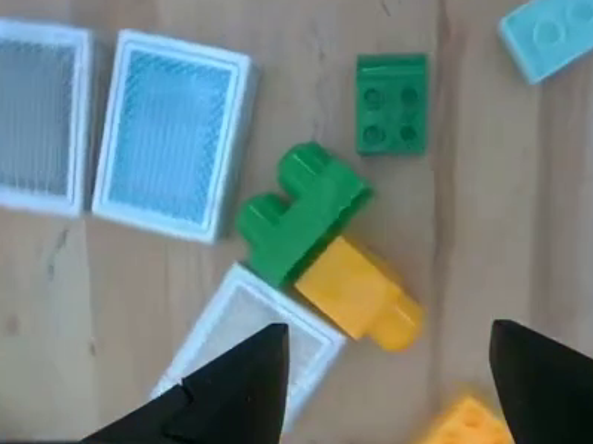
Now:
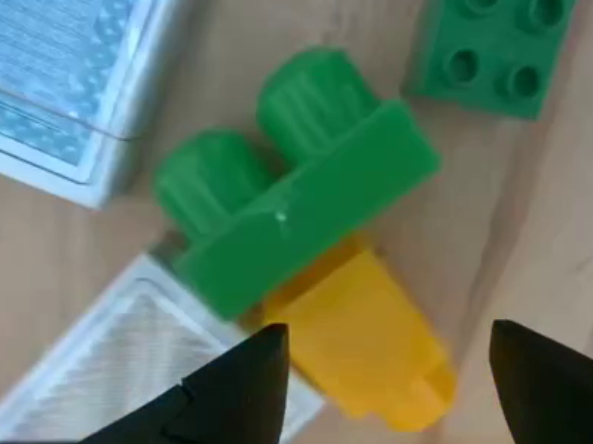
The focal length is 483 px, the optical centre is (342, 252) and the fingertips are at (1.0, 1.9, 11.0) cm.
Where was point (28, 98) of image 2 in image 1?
[178, 196]
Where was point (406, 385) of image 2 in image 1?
[386, 314]
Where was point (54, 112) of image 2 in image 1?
[188, 200]
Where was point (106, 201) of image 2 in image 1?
[215, 238]
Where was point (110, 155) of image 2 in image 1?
[214, 215]
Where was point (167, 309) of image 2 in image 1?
[250, 291]
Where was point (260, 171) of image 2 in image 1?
[283, 208]
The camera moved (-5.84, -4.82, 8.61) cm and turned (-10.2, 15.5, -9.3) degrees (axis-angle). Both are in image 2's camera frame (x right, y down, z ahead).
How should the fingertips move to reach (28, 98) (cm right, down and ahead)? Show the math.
Match in image 1: (178, 196)
Lens distortion: small
Corrected for the turn = (178, 196) rotated by (10.2, -15.5, 9.3) degrees = (23, 47)
Disparity in y = 47 − 98 = -51 px
Pixels from centre = 47 − 252 = -205 px
Depth = (focal length × move down − pixels from centre × move ahead) ÷ disparity = (483 × (-4.82) − (-205) × 8.61) ÷ (-51) = (-2328.06 − (-1765.05)) ÷ (-51) = -563.01 ÷ (-51) = 11.0 cm
Right of the camera = (x − centre x) × depth ÷ focal length = (28 − 342) × 11.0 ÷ 483 = -7.2 cm
Down from the camera = (y − centre y) × depth ÷ focal length = (98 − 252) × 11.0 ÷ 483 = -3.5 cm
From the fingertips = (right, down, depth) − fingertips = (-7.2, -3.5, 11.0) − (1.0, 1.9, 11.0) = (-8.2, -5.4, 0.0) cm
Would closing now pinch that exact spot? no
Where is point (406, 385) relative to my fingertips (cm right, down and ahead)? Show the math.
Match in image 1: (386, 314)
Lens distortion: small
Corrected for the turn = (386, 314) rotated by (10.2, -15.5, 9.3) degrees = (251, 223)
Disparity in y = 223 − 385 = -162 px
Pixels from centre = 223 − 252 = -29 px
Depth = (focal length × move down − pixels from centre × move ahead) ÷ disparity = (483 × (-4.82) − (-29) × 8.61) ÷ (-162) = (-2328.06 − (-249.69)) ÷ (-162) = -2078.37 ÷ (-162) = 12.8 cm
Right of the camera = (x − centre x) × depth ÷ focal length = (406 − 342) × 12.8 ÷ 483 = 1.7 cm
Down from the camera = (y − centre y) × depth ÷ focal length = (385 − 252) × 12.8 ÷ 483 = 3.5 cm
From the fingertips = (right, down, depth) − fingertips = (1.7, 3.5, 12.8) − (1.0, 1.9, 11.0) = (0.7, 1.6, 1.8) cm
Would closing now pinch that exact spot? no
